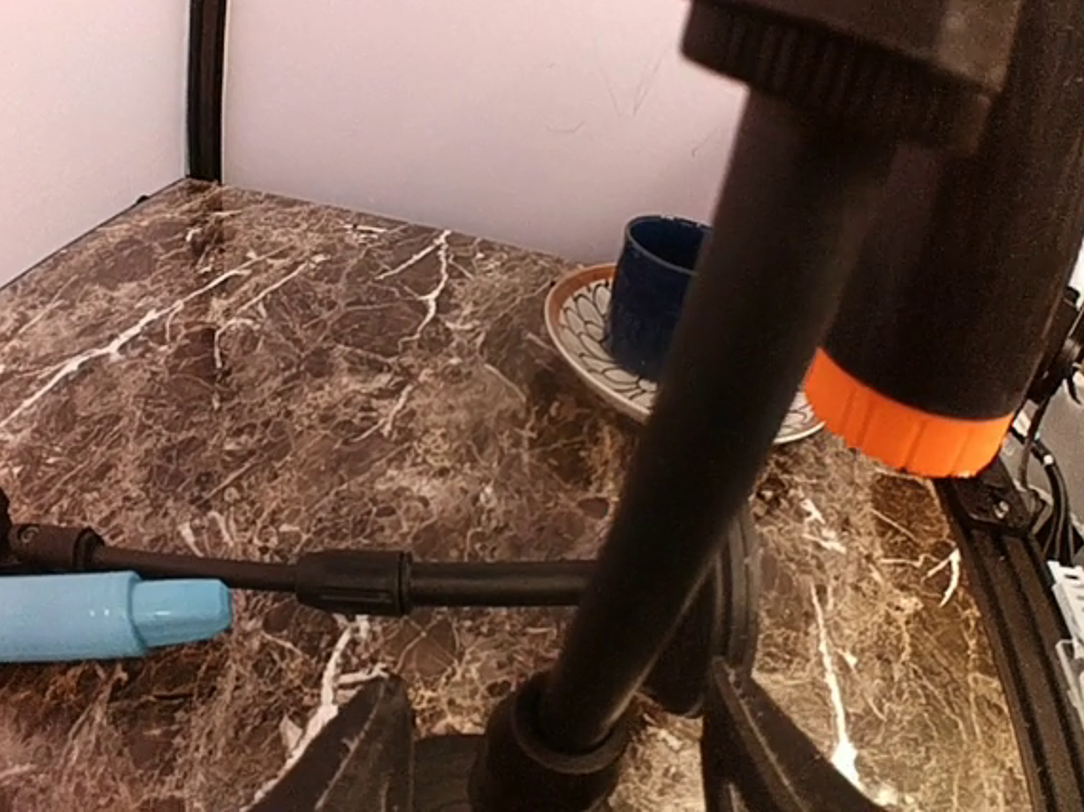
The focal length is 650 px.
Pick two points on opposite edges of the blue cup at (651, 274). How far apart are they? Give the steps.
True size ≈ 10.8 cm
Opposite edges: (621, 365), (672, 216)
Apparent size = √((672 - 621)² + (365 - 216)²) = 157 px
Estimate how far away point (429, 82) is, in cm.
58.6
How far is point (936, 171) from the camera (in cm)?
5.9
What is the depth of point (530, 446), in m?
0.363
